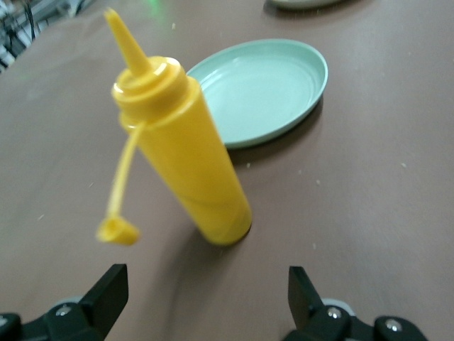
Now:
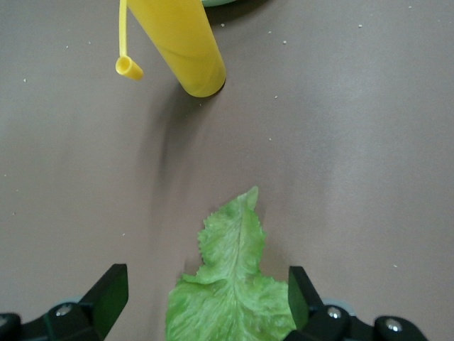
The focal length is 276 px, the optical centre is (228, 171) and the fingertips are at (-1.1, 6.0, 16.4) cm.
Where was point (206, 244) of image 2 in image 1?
out of view
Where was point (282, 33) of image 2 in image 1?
[314, 172]
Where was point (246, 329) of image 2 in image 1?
out of view
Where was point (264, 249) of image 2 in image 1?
out of view
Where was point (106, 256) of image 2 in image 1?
out of view
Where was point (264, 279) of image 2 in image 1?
out of view
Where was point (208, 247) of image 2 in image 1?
out of view
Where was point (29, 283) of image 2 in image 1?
out of view
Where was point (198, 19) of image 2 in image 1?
[219, 165]
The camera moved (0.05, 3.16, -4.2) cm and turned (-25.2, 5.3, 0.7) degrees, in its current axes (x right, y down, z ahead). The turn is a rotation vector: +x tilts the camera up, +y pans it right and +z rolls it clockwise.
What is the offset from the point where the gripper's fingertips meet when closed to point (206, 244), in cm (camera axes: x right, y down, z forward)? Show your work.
Match in image 1: out of view, so can't triangulate
Depth: about 23.6 cm
Right of the camera = (x - centre x) * depth / focal length = (206 - 228) * 23.6 / 276 = -1.9 cm
Down from the camera = (y - centre y) * depth / focal length = (244 - 171) * 23.6 / 276 = 6.2 cm
From the fingertips = (right, down, depth) - fingertips = (-1.9, 6.2, 23.6) - (-1.1, 6.0, 16.4) = (-0.8, 0.2, 7.2) cm
If I closed now, would that point be between the fingertips? no
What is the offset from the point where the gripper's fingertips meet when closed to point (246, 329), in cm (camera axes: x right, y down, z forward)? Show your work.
Match in image 1: out of view, so can't triangulate
Depth: about 21.2 cm
Right of the camera = (x - centre x) * depth / focal length = (246 - 228) * 21.2 / 276 = 1.4 cm
Down from the camera = (y - centre y) * depth / focal length = (329 - 171) * 21.2 / 276 = 12.1 cm
From the fingertips = (right, down, depth) - fingertips = (1.4, 12.1, 21.2) - (-1.1, 6.0, 16.4) = (2.5, 6.1, 4.8) cm
If I closed now, would that point be between the fingertips? no
